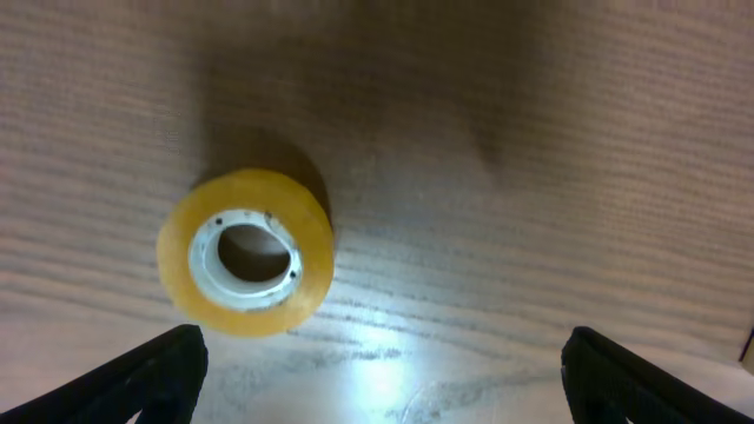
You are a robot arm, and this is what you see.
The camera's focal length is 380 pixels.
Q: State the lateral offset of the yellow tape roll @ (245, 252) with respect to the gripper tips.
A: Left: 1.9 inches.
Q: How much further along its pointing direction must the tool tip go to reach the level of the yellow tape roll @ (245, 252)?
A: Roughly 1.9 inches.
